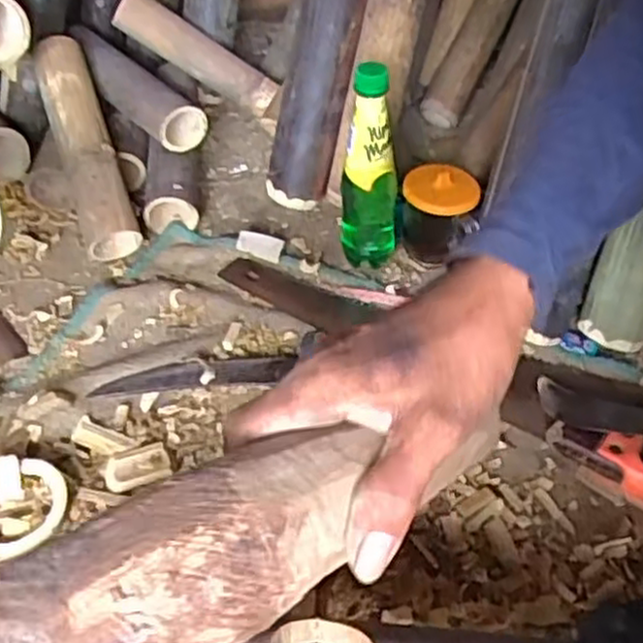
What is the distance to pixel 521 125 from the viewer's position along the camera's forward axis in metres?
0.703

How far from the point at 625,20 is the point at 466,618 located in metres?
0.388

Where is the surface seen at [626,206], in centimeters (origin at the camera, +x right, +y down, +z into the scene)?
(14.7, -5.5, 34.7)

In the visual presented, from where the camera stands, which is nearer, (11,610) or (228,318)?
(11,610)

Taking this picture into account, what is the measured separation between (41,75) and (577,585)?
0.737m

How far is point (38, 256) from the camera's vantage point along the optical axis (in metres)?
0.790

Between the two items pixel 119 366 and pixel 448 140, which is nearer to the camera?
pixel 119 366

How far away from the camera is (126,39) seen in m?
0.926

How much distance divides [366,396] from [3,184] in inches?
27.11

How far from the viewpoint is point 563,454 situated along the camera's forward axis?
2.016 ft

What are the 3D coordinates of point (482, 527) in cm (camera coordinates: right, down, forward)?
(12.4, 15.7, 58.0)

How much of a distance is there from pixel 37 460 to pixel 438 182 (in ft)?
1.429

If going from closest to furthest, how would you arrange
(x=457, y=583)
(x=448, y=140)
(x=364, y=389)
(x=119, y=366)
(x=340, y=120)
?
1. (x=364, y=389)
2. (x=457, y=583)
3. (x=119, y=366)
4. (x=340, y=120)
5. (x=448, y=140)

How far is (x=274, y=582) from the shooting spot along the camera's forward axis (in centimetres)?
29.9

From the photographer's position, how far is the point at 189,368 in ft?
2.226

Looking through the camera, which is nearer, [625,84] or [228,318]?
[625,84]

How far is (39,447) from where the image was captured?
0.620 m

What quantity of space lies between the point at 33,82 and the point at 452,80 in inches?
19.96

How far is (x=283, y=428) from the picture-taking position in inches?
13.16

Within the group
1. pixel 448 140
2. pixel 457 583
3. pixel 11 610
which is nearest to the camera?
pixel 11 610

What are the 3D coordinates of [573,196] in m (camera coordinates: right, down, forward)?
(0.115, -0.057, 0.330)

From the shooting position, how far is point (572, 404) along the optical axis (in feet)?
2.085

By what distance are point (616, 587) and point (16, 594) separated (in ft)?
1.407
